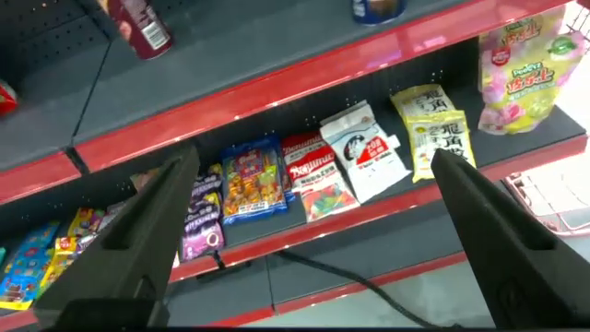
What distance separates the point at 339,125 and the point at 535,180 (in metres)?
0.876

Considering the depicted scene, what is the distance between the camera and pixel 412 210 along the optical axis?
1057 millimetres

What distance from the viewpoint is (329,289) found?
0.996 meters

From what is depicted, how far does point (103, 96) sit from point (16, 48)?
30.7 cm

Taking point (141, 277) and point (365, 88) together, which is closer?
point (141, 277)

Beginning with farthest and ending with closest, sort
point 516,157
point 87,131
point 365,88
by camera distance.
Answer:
point 365,88 → point 516,157 → point 87,131

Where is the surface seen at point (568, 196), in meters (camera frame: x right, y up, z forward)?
(0.976, -0.082, 1.070)

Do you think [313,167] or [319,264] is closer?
[313,167]

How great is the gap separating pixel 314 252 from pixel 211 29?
80.5 centimetres

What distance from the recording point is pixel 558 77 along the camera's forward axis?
1.956 ft

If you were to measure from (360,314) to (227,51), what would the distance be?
0.920 metres

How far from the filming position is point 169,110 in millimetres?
383

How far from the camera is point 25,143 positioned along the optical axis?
0.443 meters

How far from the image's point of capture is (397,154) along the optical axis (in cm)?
73.3

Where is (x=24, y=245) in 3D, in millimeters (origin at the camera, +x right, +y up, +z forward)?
(-787, -209, 874)

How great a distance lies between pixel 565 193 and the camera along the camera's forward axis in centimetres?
107.8

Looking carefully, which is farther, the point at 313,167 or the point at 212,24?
the point at 313,167

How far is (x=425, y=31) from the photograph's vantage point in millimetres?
353

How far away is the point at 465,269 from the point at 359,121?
65.3cm

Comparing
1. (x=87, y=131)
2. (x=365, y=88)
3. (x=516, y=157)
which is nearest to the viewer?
(x=87, y=131)

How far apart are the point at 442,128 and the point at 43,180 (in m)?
0.778

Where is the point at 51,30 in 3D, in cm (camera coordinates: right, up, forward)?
(-46.3, 27.2, 56.8)

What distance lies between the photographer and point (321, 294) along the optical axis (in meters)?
1.002
